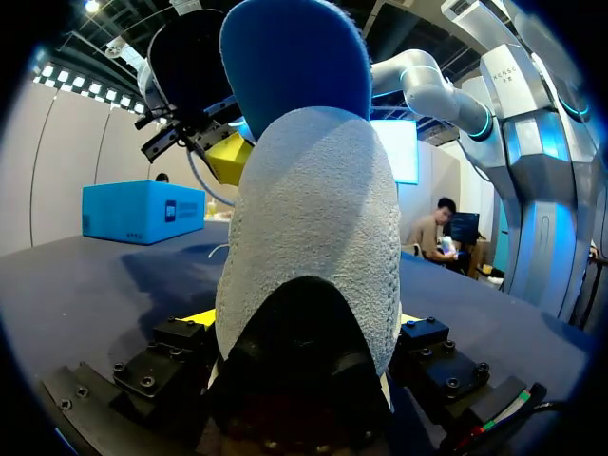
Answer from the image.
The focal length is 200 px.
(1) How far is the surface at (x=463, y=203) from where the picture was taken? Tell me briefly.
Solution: Depth: 233.5cm.
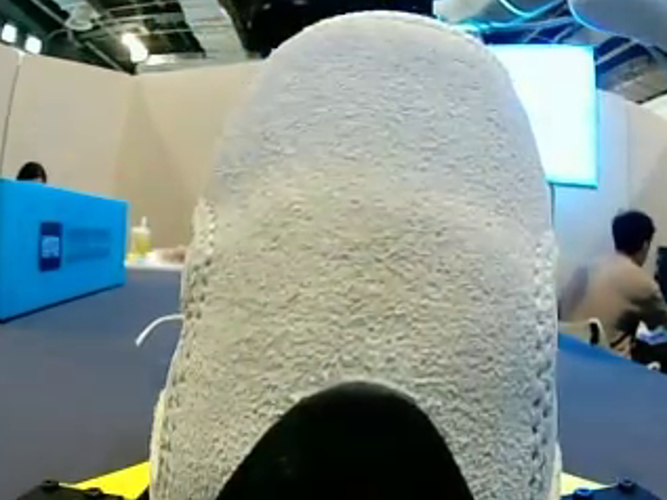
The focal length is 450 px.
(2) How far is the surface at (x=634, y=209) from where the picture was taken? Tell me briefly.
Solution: Depth: 216.7cm.
